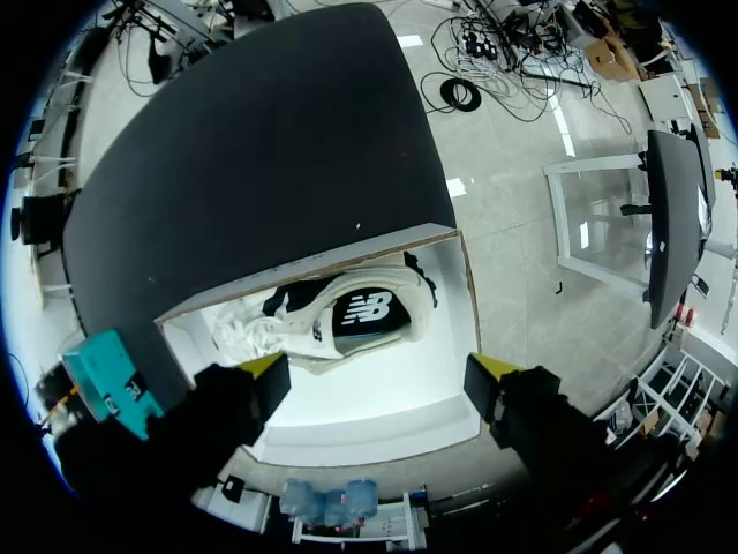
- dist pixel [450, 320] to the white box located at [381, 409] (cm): 19.2
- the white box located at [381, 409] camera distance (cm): 36.1
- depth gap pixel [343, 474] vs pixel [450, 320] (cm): 121.6
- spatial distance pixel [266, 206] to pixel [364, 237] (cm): 13.5
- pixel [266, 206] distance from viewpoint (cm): 28.5
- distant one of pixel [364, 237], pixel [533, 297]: pixel [533, 297]
